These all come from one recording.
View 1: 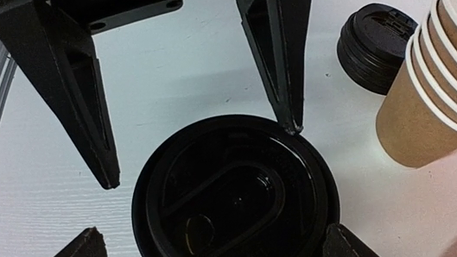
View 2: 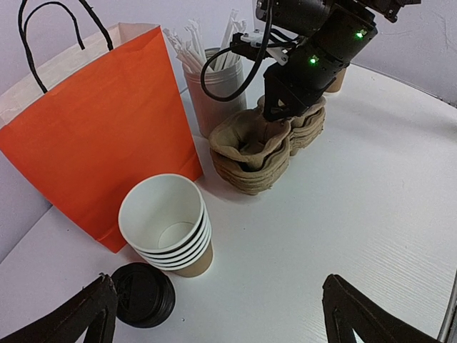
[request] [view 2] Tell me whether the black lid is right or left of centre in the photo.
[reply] left
